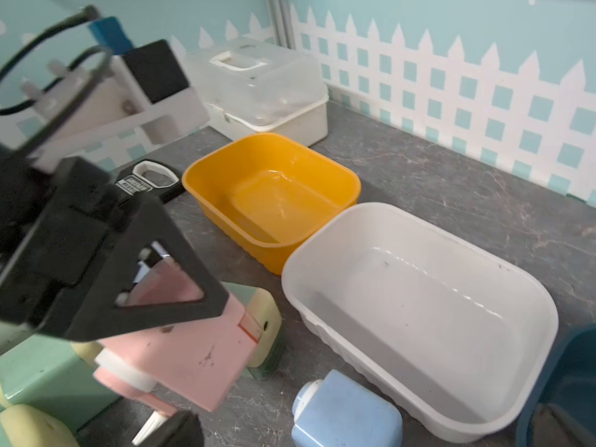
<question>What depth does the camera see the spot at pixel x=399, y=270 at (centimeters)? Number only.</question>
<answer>40</answer>
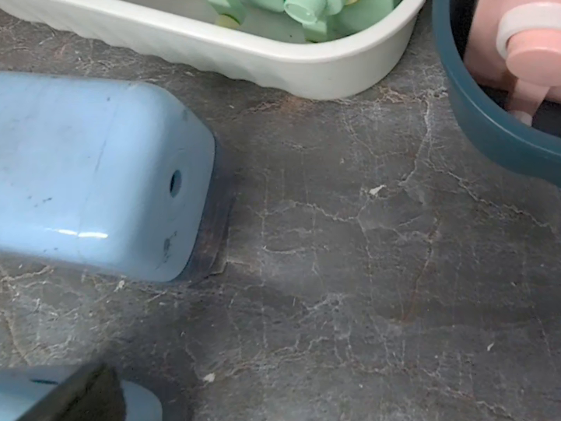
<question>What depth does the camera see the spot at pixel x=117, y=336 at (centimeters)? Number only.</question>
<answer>24</answer>
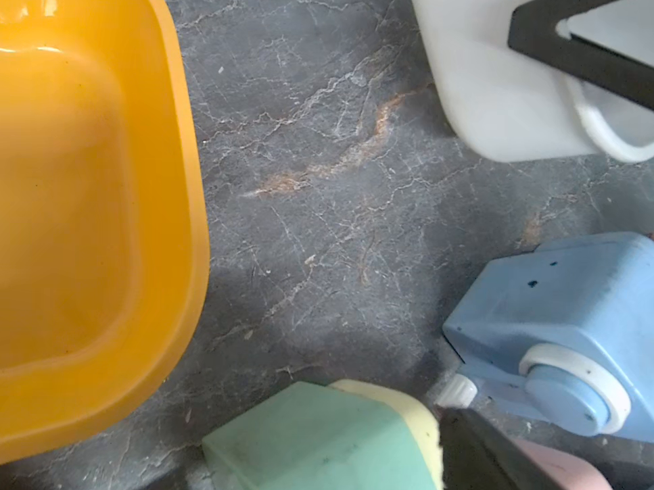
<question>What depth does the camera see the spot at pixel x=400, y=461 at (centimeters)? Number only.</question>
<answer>15</answer>
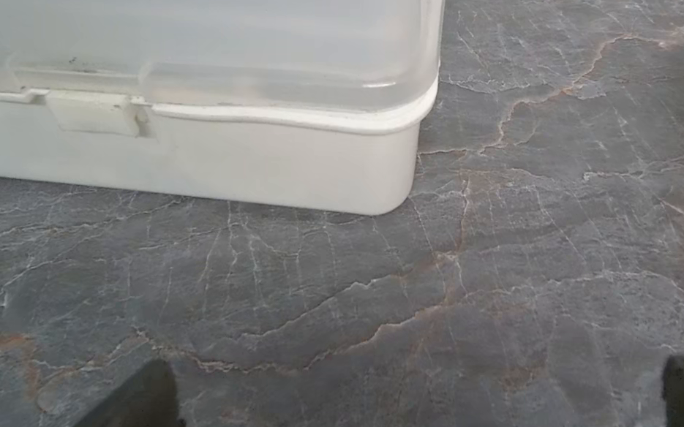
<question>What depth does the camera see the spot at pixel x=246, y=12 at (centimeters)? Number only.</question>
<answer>17</answer>
